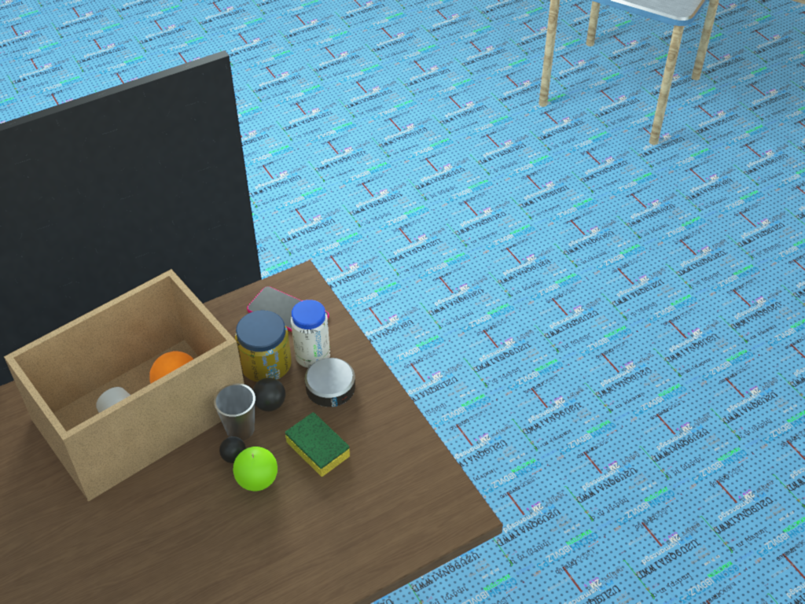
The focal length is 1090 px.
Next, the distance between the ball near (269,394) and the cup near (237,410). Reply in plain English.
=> The ball near (269,394) and the cup near (237,410) sit about 0.06 metres from each other.
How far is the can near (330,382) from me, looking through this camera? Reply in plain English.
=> Looking through the camera, the can near (330,382) is about 1.83 metres away.
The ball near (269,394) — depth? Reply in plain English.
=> As far as I can tell, the ball near (269,394) is 1.79 metres from the camera.
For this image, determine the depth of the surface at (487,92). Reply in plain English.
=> Measured from the camera, the surface at (487,92) is 3.56 metres away.
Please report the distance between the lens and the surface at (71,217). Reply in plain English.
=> The depth of the surface at (71,217) is 2.12 metres.
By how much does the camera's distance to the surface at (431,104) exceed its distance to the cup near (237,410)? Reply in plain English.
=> The range offset of the surface at (431,104) beyond the cup near (237,410) is 1.71 metres.
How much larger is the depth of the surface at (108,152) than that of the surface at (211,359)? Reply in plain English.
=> The depth of the surface at (108,152) minus the depth of the surface at (211,359) comes out to 0.36 metres.
